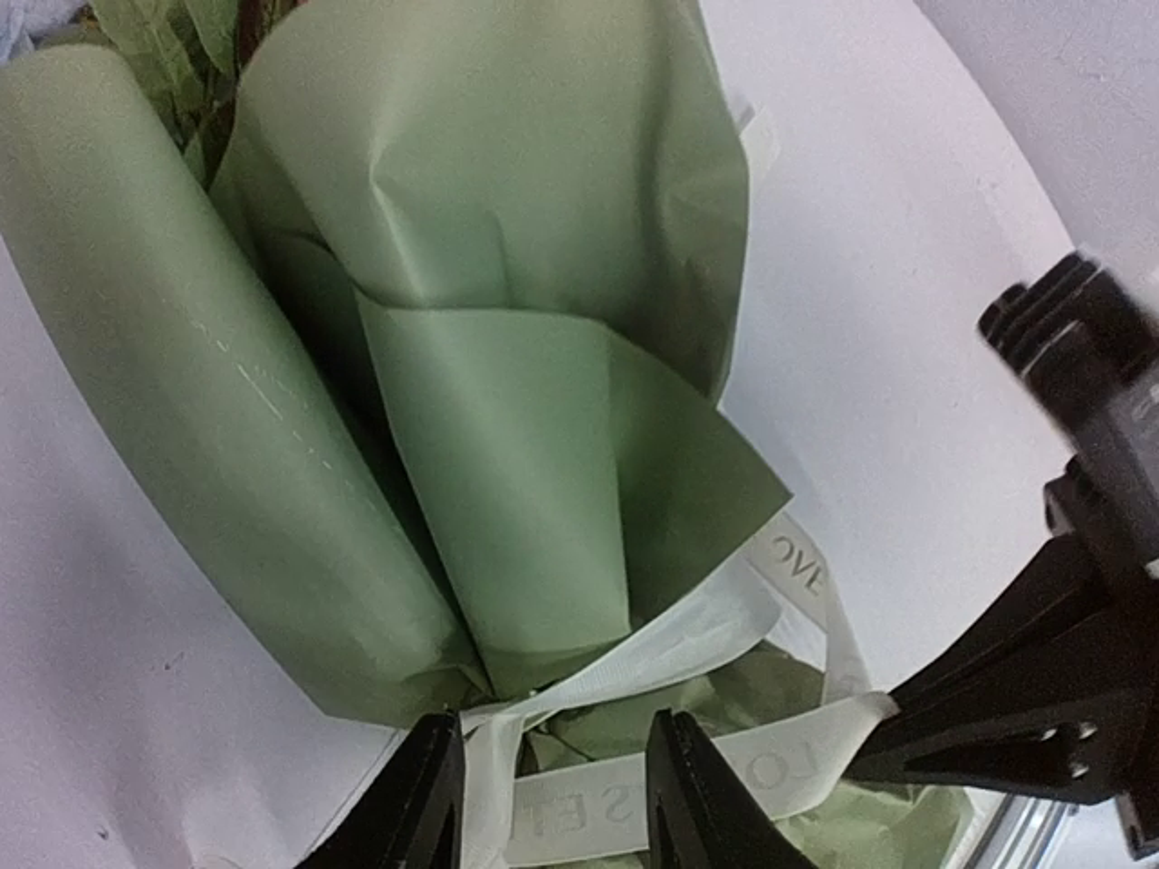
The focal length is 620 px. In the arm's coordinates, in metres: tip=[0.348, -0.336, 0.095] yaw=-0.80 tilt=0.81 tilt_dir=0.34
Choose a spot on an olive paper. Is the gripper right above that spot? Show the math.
Olive paper: pixel (489, 272)
Spot straight below the gripper: (501, 701)
Gap right in the image ≈ -0.016 m
Gap up in the image ≈ 0.080 m
Image right, in the arm's axes = (cos(yaw), sin(yaw)) = (cos(-0.80), sin(-0.80)) = (0.697, -0.717)
Image up, in the arm's axes = (-sin(yaw), cos(yaw)) = (0.717, 0.697)
Move = gap right · image right + gap up · image up = -0.016 · (0.697, -0.717) + 0.080 · (0.717, 0.697) = (0.046, 0.067) m
Goal = tip + move = (0.348, -0.336) + (0.046, 0.067) = (0.394, -0.269) m
Length of the move = √(0.046² + 0.067²) = 0.081 m
Lined up (within 0.02 m)? 0.081 ≥ 0.02, so no
